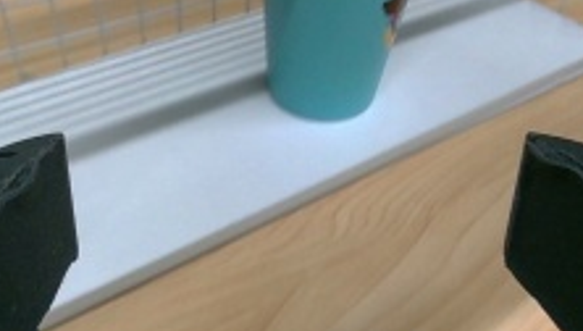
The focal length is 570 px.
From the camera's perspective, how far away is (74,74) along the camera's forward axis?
0.320m

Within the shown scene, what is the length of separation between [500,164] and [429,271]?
89mm

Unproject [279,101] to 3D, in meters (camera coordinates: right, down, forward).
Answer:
(-0.007, -0.034, 0.303)

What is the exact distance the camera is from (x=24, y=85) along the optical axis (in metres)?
0.311

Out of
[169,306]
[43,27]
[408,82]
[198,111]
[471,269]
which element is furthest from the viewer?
[43,27]

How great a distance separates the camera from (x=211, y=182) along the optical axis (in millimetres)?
267

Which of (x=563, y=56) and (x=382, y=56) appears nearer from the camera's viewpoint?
(x=382, y=56)

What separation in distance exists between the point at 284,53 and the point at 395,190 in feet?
0.289

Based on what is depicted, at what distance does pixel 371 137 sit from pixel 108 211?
0.446 feet

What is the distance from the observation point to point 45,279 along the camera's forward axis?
0.089 metres

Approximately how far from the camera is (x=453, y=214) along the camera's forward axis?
284 millimetres

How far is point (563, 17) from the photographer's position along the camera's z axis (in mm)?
415

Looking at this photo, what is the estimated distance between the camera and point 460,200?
0.956ft

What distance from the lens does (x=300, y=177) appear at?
274mm

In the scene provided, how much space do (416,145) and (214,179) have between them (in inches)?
4.36

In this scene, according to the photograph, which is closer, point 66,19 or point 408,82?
point 408,82

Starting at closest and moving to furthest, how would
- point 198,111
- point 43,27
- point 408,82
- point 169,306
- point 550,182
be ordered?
point 550,182 → point 169,306 → point 198,111 → point 408,82 → point 43,27

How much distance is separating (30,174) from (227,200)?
0.577 ft

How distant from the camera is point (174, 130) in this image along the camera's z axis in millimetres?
291

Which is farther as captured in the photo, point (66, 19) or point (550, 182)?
point (66, 19)

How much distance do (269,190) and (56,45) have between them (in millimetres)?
193

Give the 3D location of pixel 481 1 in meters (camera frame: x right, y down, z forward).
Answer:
(0.136, -0.118, 0.422)

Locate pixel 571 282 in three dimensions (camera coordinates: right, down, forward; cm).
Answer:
(4.3, 1.8, 9.0)
